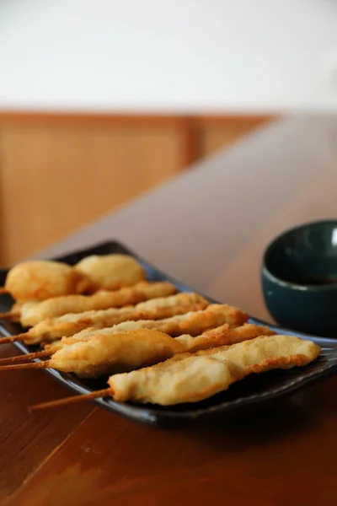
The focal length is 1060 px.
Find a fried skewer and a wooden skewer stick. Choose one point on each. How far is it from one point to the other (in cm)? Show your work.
Fried skewer: pixel (201, 373), depth ≈ 59.6 cm
Wooden skewer stick: pixel (72, 400), depth ≈ 57.2 cm
Offset across the image ≈ 7.2 cm
Depth offset = 59.6 - 57.2 = 2.4 cm
Distance = √(offset across the image² + depth offset²) = √(7.2² + 2.4²) = 7.6 cm
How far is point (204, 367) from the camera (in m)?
0.602
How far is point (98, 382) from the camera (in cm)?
62.6
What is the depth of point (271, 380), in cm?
62.5
